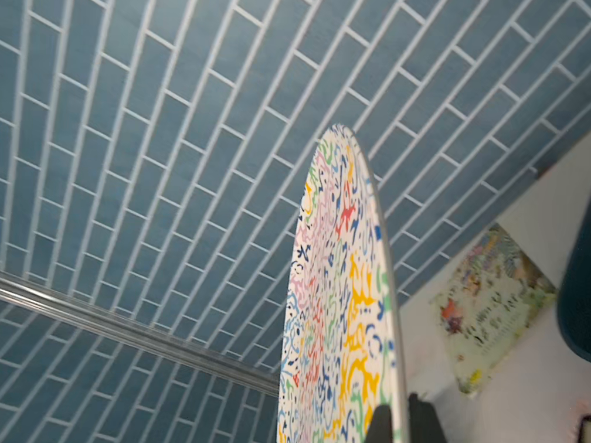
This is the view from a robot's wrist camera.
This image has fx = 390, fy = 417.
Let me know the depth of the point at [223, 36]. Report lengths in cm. around 54.4 centimetres
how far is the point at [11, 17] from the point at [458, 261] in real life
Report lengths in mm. around 711 millimetres
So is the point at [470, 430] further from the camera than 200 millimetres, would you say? yes
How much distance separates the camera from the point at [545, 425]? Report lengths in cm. around 36.6 centimetres
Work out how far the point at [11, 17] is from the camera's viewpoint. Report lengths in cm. around 59.5 centimetres
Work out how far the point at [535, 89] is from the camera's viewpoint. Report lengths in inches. around 18.3 inches
